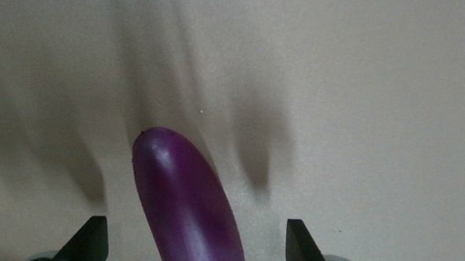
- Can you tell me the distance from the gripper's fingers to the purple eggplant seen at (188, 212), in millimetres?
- 39 mm.
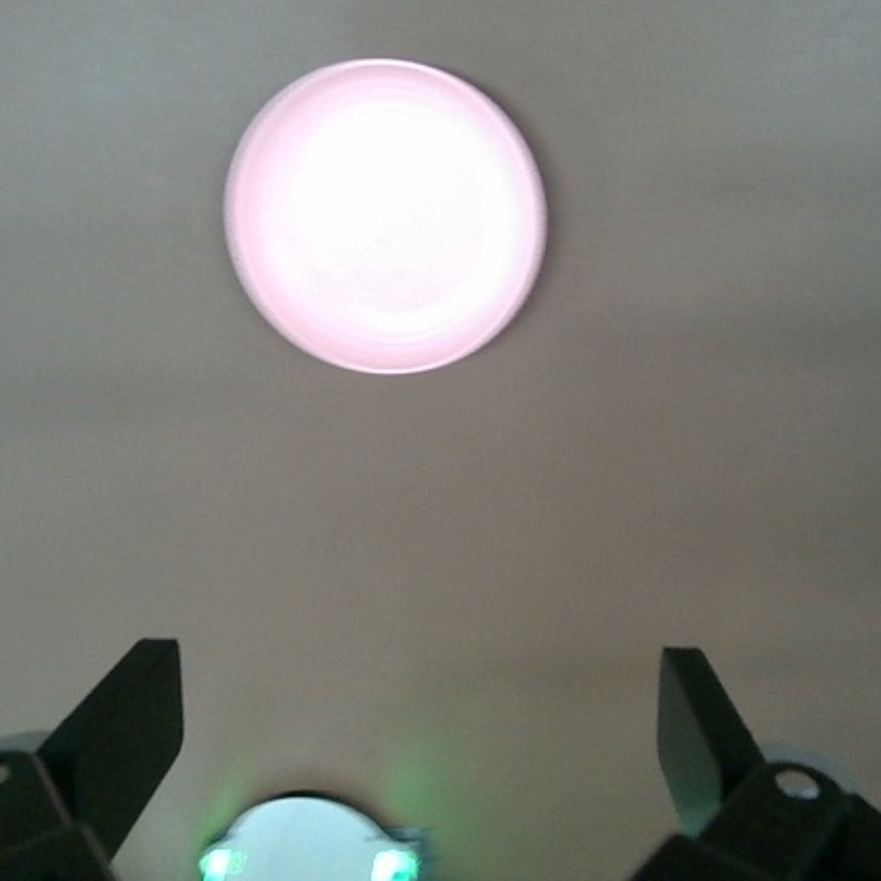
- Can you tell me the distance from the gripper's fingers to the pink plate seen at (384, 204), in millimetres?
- 411 mm.
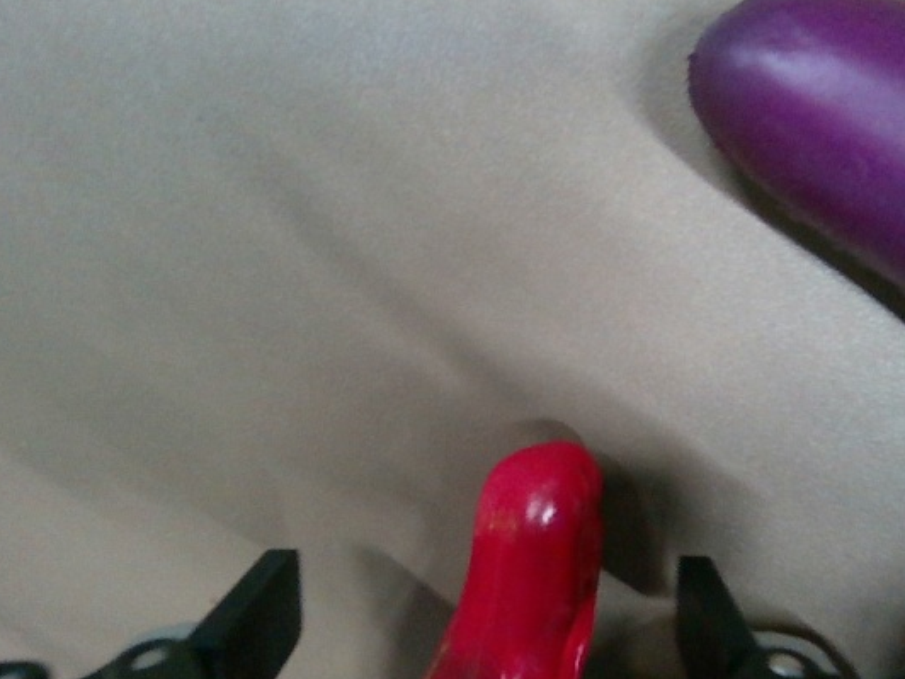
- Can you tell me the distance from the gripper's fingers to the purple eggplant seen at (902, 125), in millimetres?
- 134 mm.
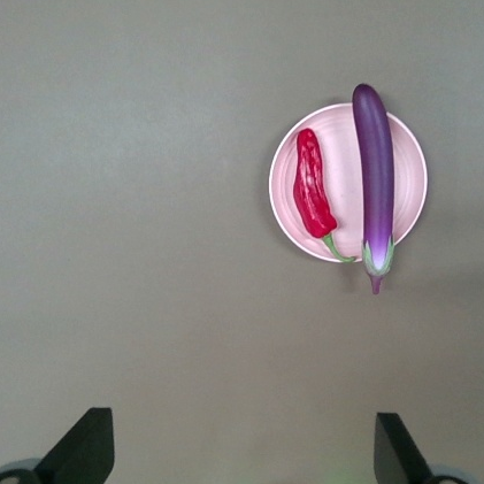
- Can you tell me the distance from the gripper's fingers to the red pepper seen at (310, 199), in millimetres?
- 427 mm.
